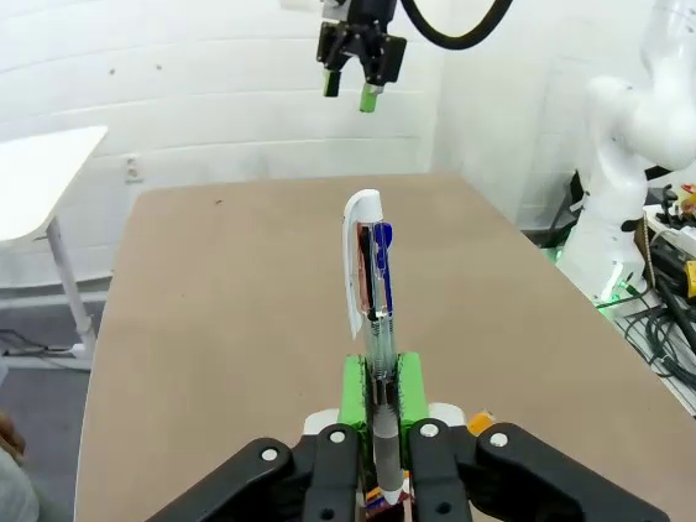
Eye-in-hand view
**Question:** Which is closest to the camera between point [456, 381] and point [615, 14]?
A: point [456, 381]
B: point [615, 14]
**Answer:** A

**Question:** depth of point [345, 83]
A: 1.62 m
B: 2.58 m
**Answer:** A

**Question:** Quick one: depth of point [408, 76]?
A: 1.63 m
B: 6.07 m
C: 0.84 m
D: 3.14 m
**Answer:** A

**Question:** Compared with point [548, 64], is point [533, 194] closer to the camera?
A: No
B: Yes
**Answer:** A

